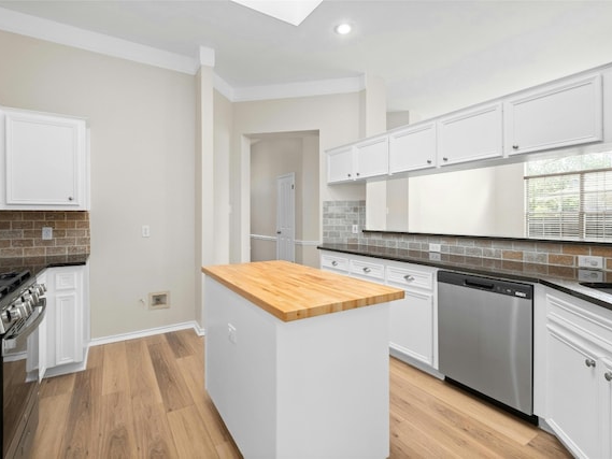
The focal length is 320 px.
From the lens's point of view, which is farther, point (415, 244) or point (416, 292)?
point (415, 244)

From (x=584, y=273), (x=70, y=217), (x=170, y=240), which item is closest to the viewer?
(x=584, y=273)

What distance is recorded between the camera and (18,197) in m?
2.40

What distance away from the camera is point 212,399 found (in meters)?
2.04

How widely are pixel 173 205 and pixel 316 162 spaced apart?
261 centimetres

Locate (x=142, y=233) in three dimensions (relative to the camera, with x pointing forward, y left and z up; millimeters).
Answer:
(3257, 1713, -44)

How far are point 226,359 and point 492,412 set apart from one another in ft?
5.65

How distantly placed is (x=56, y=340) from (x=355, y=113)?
12.7ft

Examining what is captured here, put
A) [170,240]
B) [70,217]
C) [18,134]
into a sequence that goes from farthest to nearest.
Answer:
1. [170,240]
2. [70,217]
3. [18,134]

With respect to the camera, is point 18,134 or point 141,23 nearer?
point 18,134

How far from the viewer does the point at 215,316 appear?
1940 mm

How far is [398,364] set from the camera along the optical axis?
275 centimetres

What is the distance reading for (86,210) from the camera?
108 inches

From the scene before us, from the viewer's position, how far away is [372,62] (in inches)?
148

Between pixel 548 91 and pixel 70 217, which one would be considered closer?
pixel 548 91

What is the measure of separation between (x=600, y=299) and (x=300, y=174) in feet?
15.2

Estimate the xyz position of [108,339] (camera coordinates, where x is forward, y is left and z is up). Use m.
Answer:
(3.09, 1.97, -1.09)

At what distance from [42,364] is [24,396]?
3.03ft

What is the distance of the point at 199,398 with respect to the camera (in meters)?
2.19

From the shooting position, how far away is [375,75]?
4.03m

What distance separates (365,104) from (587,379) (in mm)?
3409

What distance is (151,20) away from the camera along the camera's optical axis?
9.35ft

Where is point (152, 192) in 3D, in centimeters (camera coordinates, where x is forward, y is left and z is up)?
(331, 163, 39)
